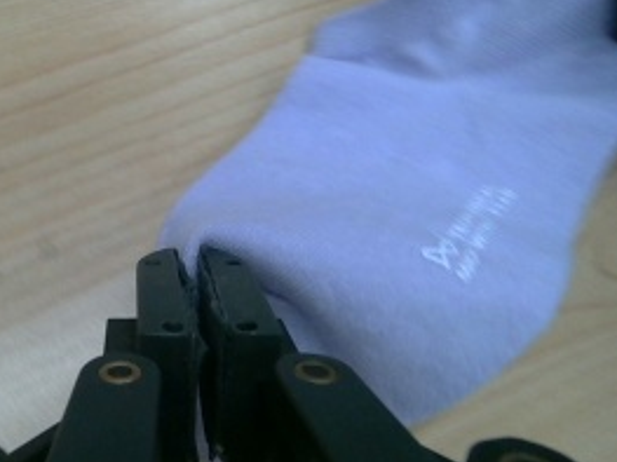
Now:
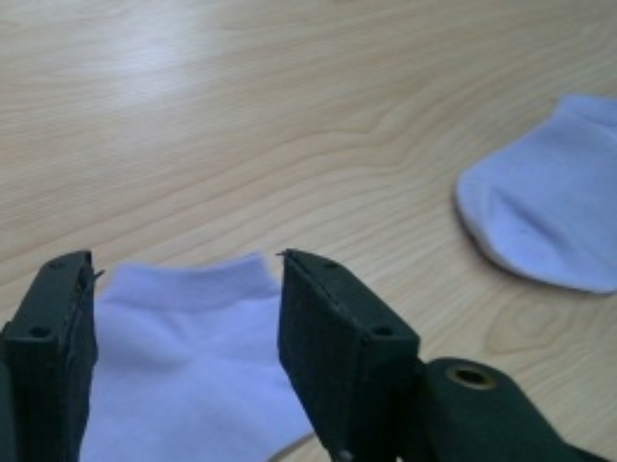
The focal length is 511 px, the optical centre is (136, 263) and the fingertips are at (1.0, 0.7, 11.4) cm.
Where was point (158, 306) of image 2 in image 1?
[380, 48]
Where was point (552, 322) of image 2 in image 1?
out of view
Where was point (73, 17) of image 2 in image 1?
out of view
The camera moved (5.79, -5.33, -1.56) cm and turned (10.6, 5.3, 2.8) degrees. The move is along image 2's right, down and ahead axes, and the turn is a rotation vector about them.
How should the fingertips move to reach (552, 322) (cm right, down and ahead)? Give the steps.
Match in image 1: out of view, so can't triangulate
Depth ≈ 21.7 cm
Right of the camera ≈ 17.9 cm
Down from the camera ≈ 2.6 cm
Offset = (right, down, depth) - fingertips = (17.9, 2.6, 21.7) - (1.0, 0.7, 11.4) = (16.9, 1.9, 10.3) cm
Is that point where the fingertips would close? no
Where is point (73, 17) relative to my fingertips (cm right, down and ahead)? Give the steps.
Match in image 1: out of view, so can't triangulate
Depth ≈ 30.6 cm
Right of the camera = (x - centre x) × depth / focal length = (73 - 136) × 30.6 / 511 = -3.8 cm
Down from the camera = (y - centre y) × depth / focal length = (17 - 263) × 30.6 / 511 = -14.7 cm
Offset = (right, down, depth) - fingertips = (-3.8, -14.7, 30.6) - (1.0, 0.7, 11.4) = (-4.8, -15.4, 19.2) cm
Is that point where the fingertips would close? no
